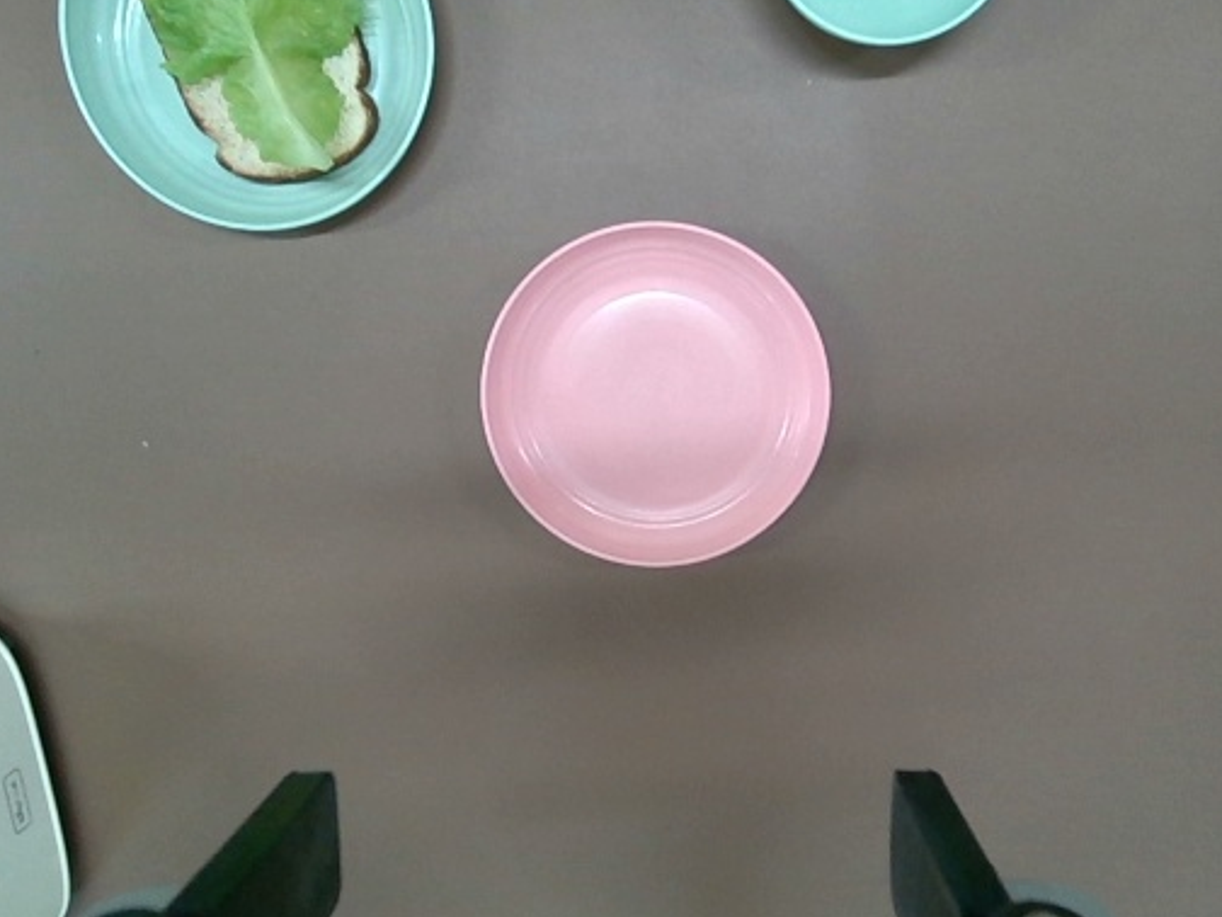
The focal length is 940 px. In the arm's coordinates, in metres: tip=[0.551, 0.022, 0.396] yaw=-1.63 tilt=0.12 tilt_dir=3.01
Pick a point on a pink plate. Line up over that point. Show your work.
Pink plate: pixel (655, 379)
Spot straight below the gripper: (665, 400)
Offset right in the image ~ -0.006 m
Offset up in the image ~ 0.012 m
Image right, in the arm's axes = (cos(yaw), sin(yaw)) = (cos(-1.63), sin(-1.63)) = (-0.059, -0.998)
Image up, in the arm's axes = (-sin(yaw), cos(yaw)) = (0.998, -0.059)
Move = offset right * image right + offset up * image up = -0.006 * (-0.059, -0.998) + 0.012 * (0.998, -0.059) = (0.012, 0.005) m
Target = tip + move = (0.551, 0.022) + (0.012, 0.005) = (0.563, 0.027) m
Length of the move = sqrt(0.012**2 + 0.005**2) = 0.013 m
Lined up to begin with (within 0.02 m)? 0.013 < 0.02, so yes
